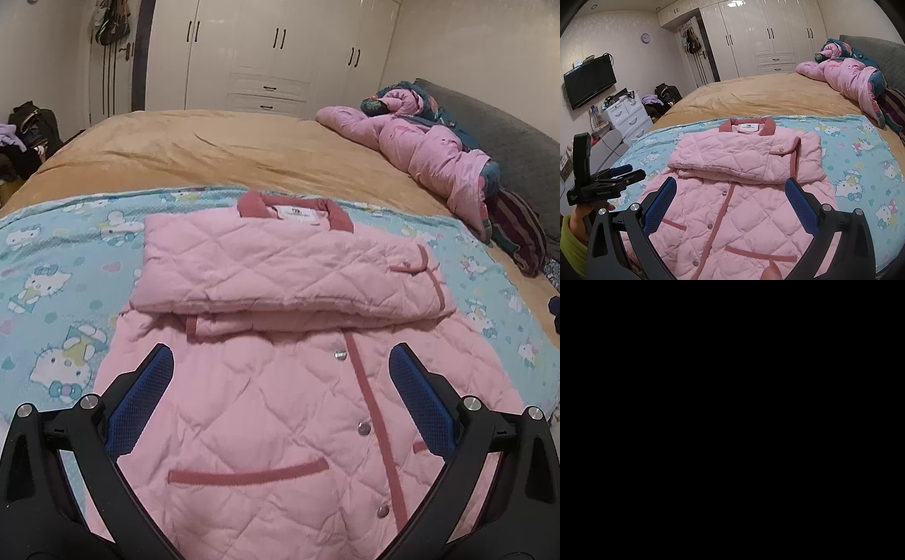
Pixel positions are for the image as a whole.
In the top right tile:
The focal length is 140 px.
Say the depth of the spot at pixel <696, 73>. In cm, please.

Approximately 305.9 cm.

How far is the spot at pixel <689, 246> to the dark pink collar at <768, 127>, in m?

Somewhere around 0.469 m.

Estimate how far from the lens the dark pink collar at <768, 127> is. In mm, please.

507 mm, roughly.

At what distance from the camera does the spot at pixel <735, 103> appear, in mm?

Estimated at 893 mm.

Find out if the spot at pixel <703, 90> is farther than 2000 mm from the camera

Nope.

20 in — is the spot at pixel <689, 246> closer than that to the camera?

Yep.

